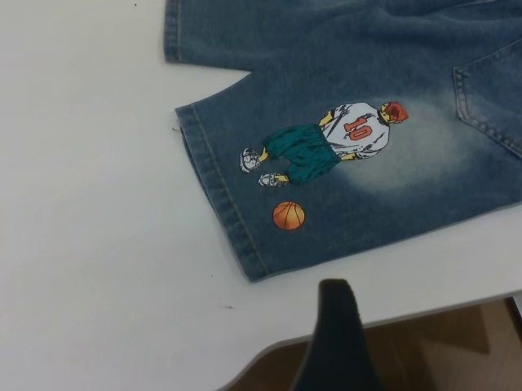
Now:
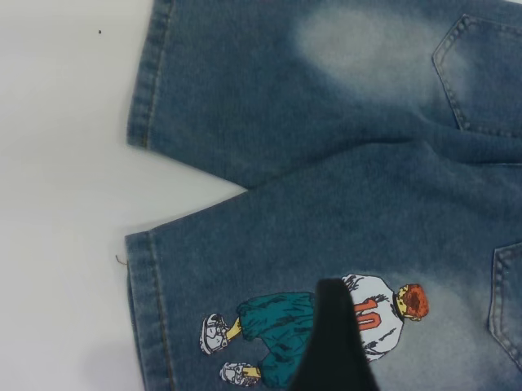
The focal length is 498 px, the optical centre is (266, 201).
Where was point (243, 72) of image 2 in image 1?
[236, 2]
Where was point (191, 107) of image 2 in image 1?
[204, 31]
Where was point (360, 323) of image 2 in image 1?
[356, 135]
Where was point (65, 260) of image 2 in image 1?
[139, 134]
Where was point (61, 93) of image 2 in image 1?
[116, 43]
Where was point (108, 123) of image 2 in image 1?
[150, 53]
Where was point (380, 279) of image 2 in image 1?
[365, 103]
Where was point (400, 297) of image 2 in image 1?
[383, 111]
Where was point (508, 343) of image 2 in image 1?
[476, 122]
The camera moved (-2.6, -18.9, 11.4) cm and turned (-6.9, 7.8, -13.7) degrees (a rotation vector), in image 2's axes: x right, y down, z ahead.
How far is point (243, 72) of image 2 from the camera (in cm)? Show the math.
In image 1: (236, 2)
Lens distortion: small
With the camera's turn undone = (236, 2) rotated by (6.9, -7.8, 13.7) degrees = (223, -84)
Shift in y = -84 - 72 = -156 px
Pixels from centre = -84 - 201 = -285 px
Depth = (focal length × move down - pixels from centre × move ahead) / shift = (498 × (-18.9) - (-285) × 11.4) / (-156) = (-9412.2 - (-3249)) / (-156) = -6163.2 / (-156) = 39.5 cm
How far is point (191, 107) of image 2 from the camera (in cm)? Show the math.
In image 1: (204, 31)
Lens distortion: small
With the camera's turn undone = (204, 31) rotated by (6.9, -7.8, 13.7) degrees = (182, -63)
Shift in y = -63 - 107 = -170 px
Pixels from centre = -63 - 201 = -264 px
Depth = (focal length × move down - pixels from centre × move ahead) / shift = (498 × (-18.9) - (-264) × 11.4) / (-170) = (-9412.2 - (-3009.6)) / (-170) = -6402.6 / (-170) = 37.7 cm
